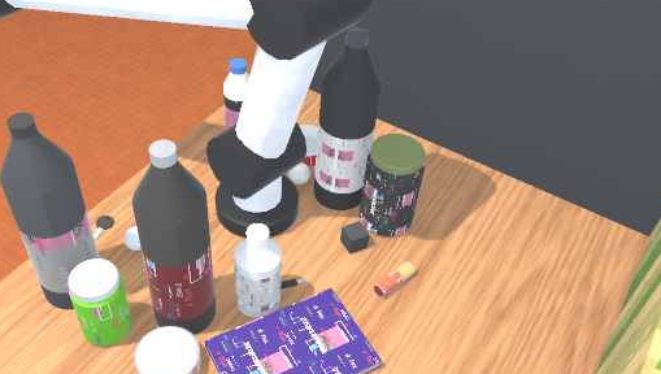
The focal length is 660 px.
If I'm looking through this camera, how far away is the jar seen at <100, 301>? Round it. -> 83 cm
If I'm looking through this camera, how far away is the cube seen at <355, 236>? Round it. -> 103 cm
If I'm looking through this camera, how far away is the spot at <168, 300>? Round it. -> 86 cm
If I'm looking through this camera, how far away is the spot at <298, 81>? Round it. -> 83 cm
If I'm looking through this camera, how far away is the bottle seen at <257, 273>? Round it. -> 88 cm
